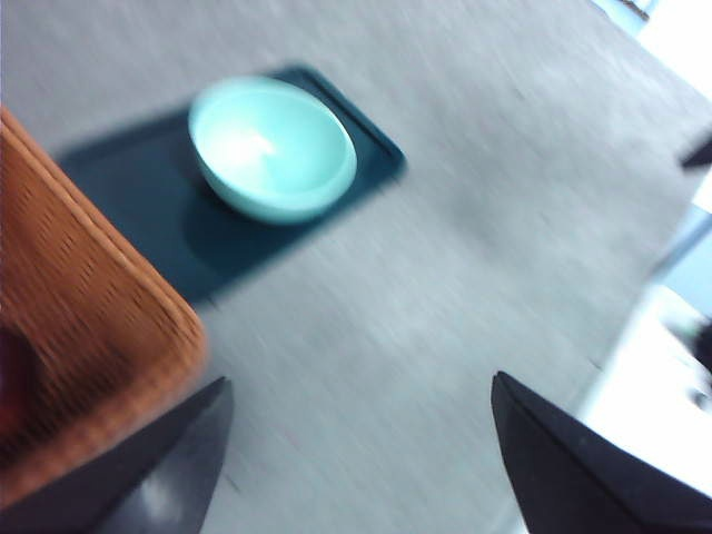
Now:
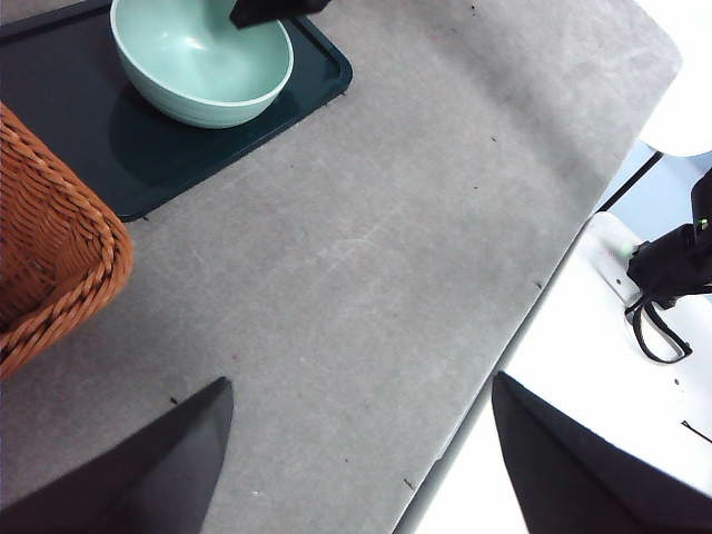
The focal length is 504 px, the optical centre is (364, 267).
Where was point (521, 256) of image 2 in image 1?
[577, 336]
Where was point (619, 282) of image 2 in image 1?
[684, 362]
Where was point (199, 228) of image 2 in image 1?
[264, 313]
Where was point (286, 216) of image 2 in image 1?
[343, 299]
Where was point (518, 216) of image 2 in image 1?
[573, 295]
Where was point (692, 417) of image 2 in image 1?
out of view
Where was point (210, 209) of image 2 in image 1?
[274, 295]
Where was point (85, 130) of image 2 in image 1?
[166, 225]
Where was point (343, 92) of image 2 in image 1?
[397, 180]
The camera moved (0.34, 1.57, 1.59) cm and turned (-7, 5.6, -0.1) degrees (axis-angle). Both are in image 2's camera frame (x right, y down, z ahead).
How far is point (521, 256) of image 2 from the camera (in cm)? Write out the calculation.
In image 1: (577, 336)
Lens distortion: small
Without the rotation = (577, 336) rotated by (7, -5.6, 0.1) degrees = (519, 273)
Disparity in y = 273 - 256 = 17 px
Pixels from centre = 273 - 267 = 6 px
Depth = (focal length * move down - pixels from centre * move ahead) / disparity = (504 * 1.57 - 6 * 1.59) / 17 = (791.28 - 9.54) / 17 = 781.74 / 17 = 46.0 cm
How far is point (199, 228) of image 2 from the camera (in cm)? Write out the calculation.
In image 1: (264, 313)
Lens distortion: small
Without the rotation = (264, 313) rotated by (7, -5.6, 0.1) degrees = (212, 251)
Disparity in y = 251 - 228 = 23 px
Pixels from centre = 251 - 267 = -16 px
Depth = (focal length * move down - pixels from centre * move ahead) / disparity = (504 * 1.57 - (-16) * 1.59) / 23 = (791.28 - (-25.44)) / 23 = 816.72 / 23 = 35.5 cm
